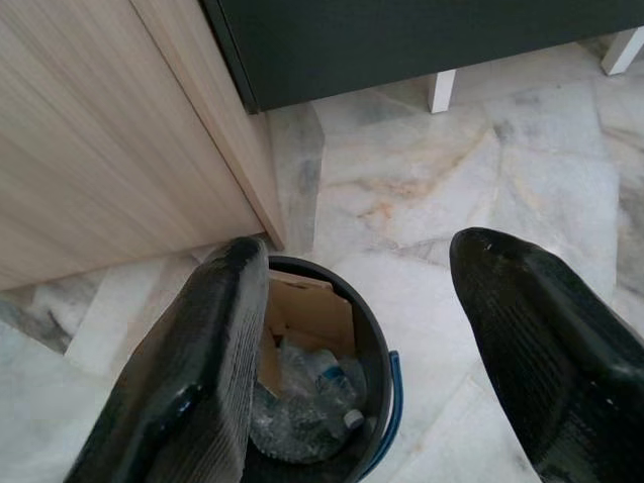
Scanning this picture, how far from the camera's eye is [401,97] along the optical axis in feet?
3.239

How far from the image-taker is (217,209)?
0.677 metres

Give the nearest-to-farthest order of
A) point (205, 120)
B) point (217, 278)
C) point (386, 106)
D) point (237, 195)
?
point (217, 278) < point (205, 120) < point (237, 195) < point (386, 106)

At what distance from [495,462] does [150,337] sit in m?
0.767

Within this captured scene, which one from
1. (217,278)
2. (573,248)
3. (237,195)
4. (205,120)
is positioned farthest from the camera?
(573,248)

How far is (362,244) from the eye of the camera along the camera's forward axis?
86.1cm

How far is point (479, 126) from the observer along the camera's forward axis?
3.054ft

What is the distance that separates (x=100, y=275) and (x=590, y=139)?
44.23 inches

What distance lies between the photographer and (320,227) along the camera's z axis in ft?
2.911

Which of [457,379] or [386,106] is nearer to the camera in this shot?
[457,379]

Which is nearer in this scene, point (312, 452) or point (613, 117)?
point (312, 452)

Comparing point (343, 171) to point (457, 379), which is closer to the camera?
point (457, 379)

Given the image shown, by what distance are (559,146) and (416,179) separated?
320 mm

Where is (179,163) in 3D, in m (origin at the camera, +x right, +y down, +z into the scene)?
(-0.193, -0.105, 0.547)

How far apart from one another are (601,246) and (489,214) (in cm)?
21.5

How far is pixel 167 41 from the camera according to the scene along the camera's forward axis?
1.254 ft

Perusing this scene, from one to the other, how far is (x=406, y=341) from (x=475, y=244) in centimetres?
71.7

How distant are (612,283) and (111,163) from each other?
87.4 centimetres

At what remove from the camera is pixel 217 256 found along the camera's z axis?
0.080 meters

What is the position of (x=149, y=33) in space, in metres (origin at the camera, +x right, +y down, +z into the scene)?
(-0.157, -0.189, 0.367)

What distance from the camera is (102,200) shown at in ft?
1.949

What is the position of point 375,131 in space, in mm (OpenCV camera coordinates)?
(123, -258, 961)

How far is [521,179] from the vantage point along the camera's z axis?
87.4 cm
